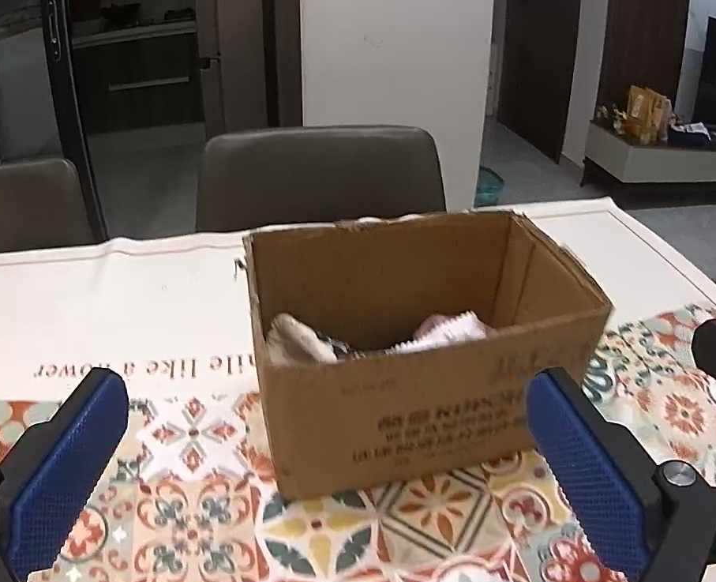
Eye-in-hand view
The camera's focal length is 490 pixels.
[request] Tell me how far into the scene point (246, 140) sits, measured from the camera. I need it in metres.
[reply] Approximately 0.677m.
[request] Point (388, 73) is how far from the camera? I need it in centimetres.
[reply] Approximately 133.6cm.
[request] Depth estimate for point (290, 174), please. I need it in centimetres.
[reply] Approximately 69.5cm.
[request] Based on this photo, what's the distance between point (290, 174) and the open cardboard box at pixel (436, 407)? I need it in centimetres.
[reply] Approximately 48.8cm.
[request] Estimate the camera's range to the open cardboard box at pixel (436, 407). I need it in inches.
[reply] Approximately 11.9in.
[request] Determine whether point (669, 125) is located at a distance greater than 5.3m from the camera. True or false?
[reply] False.
